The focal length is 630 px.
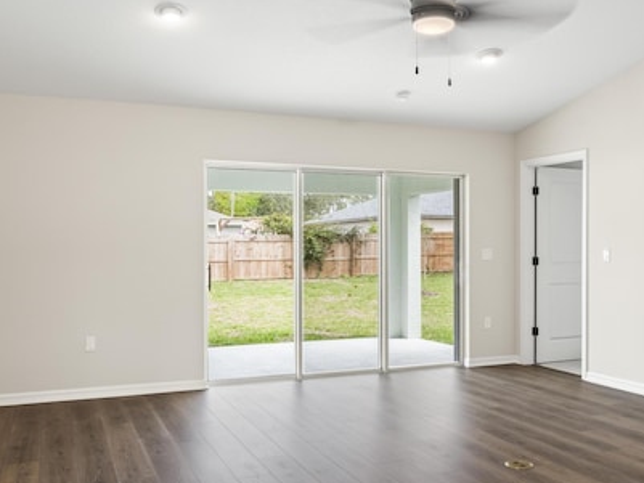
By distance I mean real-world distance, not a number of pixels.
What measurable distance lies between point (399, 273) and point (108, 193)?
291cm

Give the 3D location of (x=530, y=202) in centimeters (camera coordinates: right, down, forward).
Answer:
(228, -42, 684)

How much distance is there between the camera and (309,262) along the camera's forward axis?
6208 millimetres

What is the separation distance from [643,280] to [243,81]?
3773 mm

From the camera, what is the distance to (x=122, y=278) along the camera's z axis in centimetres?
552

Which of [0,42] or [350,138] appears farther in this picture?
[350,138]

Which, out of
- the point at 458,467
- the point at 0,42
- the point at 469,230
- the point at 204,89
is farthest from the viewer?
the point at 469,230

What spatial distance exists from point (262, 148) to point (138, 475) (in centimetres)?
334

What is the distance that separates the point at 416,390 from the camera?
5.57m

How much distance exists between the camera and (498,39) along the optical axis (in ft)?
15.5

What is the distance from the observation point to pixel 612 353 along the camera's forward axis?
5.63 meters

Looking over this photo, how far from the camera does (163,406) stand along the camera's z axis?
5.09 metres

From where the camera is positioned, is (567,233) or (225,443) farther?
(567,233)

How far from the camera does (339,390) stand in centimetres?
559

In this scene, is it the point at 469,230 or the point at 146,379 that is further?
the point at 469,230

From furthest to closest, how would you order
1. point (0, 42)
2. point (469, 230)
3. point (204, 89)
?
point (469, 230) > point (204, 89) > point (0, 42)

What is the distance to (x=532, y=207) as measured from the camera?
685cm

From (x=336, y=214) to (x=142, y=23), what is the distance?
270cm

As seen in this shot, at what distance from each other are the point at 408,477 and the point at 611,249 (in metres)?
3.35

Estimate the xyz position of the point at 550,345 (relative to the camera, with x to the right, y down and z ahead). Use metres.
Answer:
(2.53, 1.16, 6.92)

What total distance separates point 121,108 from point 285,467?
137 inches

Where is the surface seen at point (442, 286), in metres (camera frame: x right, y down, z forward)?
(1.29, 0.48, 6.74)

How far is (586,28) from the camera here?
15.3 ft
